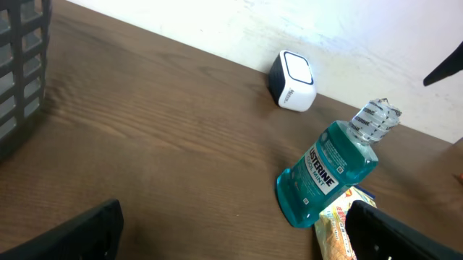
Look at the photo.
Q1. Before the grasp: does the blue plastic mouthwash bottle at (338, 162) fit within a 3.1cm grip aperture? True or false?
A1. False.

Q2. how long the blue plastic mouthwash bottle at (338, 162) is (centimetres)? Digits only.
A2. 17.7

